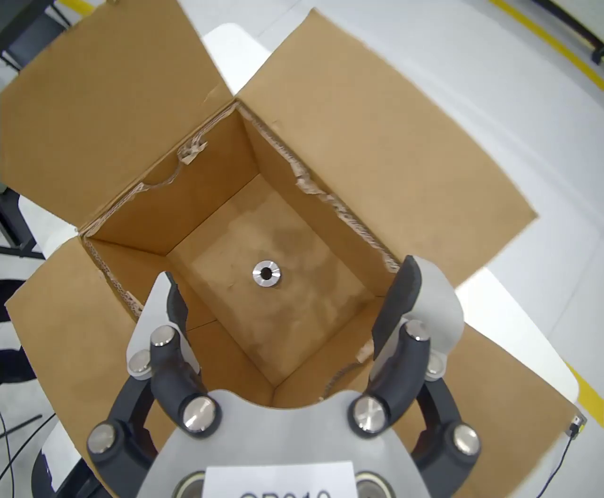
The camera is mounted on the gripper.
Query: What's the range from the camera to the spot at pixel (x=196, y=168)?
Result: roughly 11.3 inches
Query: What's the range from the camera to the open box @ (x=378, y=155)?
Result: roughly 8.5 inches
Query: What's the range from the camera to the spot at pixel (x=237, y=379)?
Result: roughly 11.2 inches
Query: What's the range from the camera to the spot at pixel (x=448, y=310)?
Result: roughly 3.1 inches
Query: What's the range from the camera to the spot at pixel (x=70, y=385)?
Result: roughly 8.0 inches
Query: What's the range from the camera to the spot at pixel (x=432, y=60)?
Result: roughly 44.0 inches
